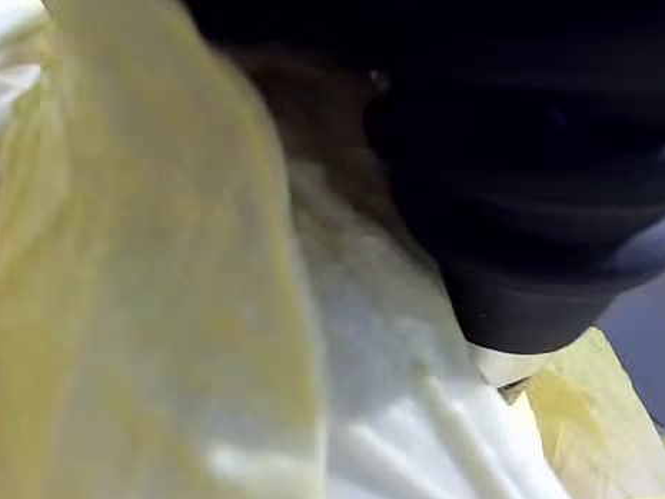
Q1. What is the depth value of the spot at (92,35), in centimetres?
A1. Roughly 8 centimetres.

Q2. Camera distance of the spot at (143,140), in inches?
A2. Its depth is about 3 inches.

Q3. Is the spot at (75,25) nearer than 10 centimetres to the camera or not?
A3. Yes

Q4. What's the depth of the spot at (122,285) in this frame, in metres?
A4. It's roughly 0.09 metres from the lens.

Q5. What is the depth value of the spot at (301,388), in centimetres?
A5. Roughly 7 centimetres from the viewpoint.

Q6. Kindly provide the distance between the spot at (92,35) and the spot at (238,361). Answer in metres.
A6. Best guess: 0.06 metres.

